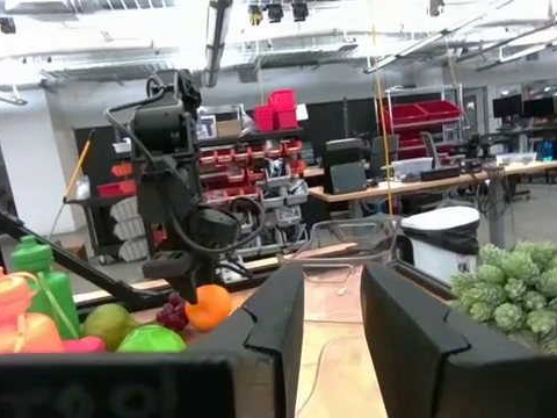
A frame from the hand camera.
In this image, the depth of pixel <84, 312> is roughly 0.715m.
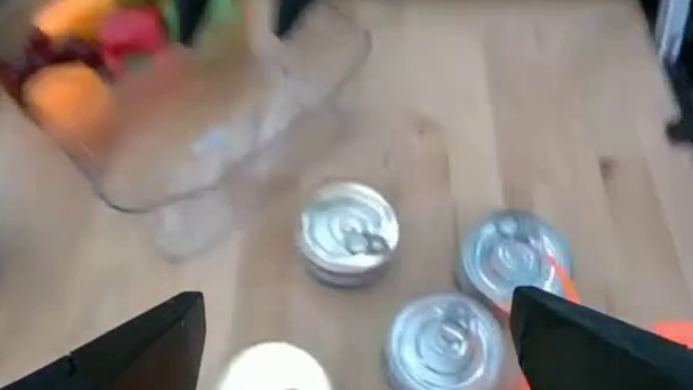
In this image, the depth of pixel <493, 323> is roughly 0.381m.
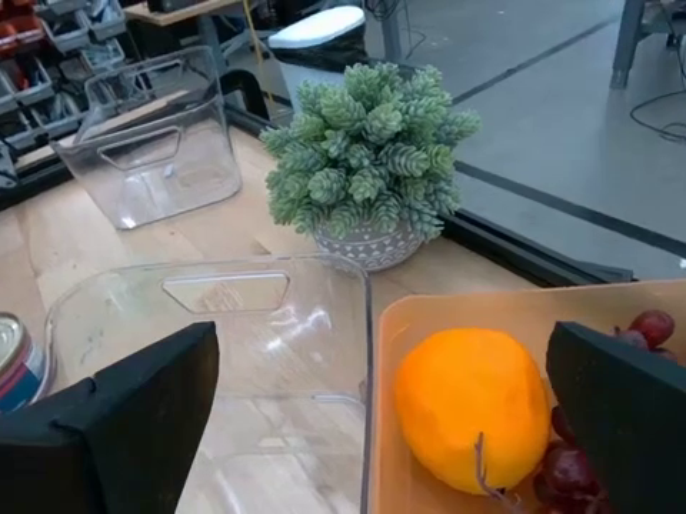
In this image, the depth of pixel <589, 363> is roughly 0.090m.
